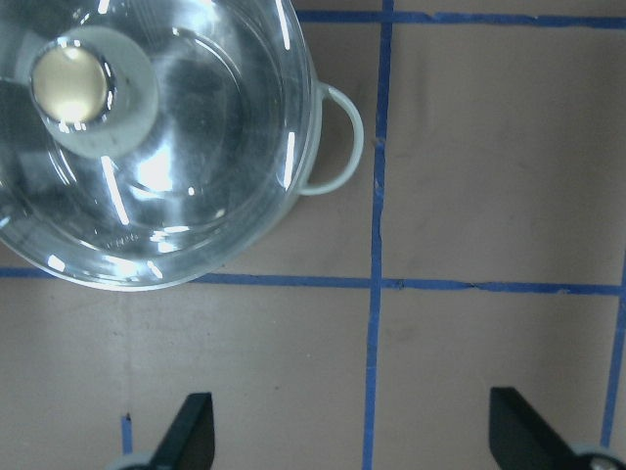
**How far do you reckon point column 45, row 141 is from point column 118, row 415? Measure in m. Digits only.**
0.28

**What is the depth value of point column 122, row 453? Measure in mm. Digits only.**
467

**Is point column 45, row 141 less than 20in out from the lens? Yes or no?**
Yes

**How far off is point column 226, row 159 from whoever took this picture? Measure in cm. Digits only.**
37

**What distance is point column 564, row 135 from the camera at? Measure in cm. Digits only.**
41

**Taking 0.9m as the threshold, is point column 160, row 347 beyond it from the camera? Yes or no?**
No

